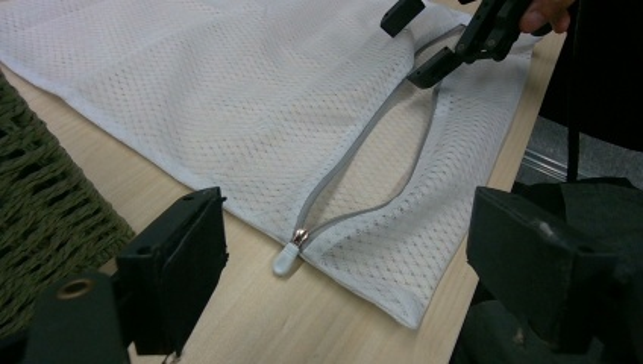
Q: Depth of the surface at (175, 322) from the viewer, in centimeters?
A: Approximately 7.0 cm.
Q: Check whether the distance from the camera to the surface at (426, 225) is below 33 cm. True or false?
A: true
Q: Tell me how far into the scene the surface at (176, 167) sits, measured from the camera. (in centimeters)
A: I'd say 23.2 cm.
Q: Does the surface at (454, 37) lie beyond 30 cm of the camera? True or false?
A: true
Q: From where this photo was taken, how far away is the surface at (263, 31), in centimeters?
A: 35.8 cm from the camera.
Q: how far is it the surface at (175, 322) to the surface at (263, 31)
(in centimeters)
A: Looks like 34.9 cm.
